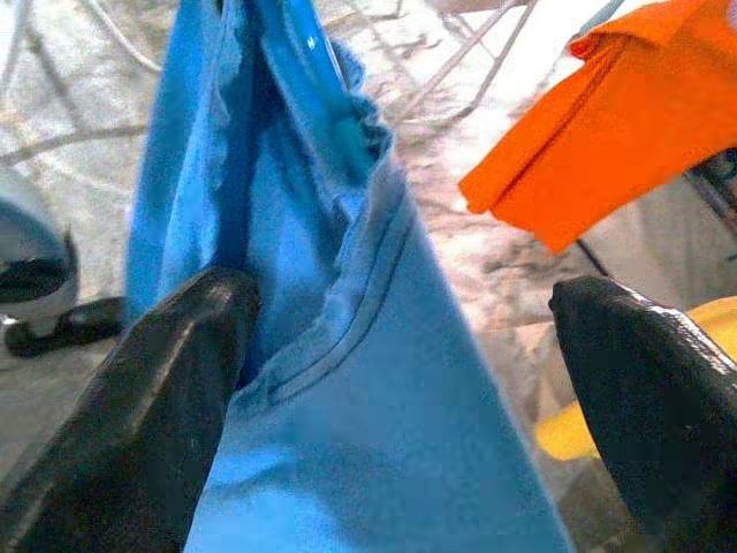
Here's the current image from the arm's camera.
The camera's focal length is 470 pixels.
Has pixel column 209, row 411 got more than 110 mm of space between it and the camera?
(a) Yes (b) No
(b) No
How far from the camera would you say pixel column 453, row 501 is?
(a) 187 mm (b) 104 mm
(b) 104 mm
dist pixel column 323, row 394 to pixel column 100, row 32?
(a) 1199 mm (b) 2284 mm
(a) 1199 mm
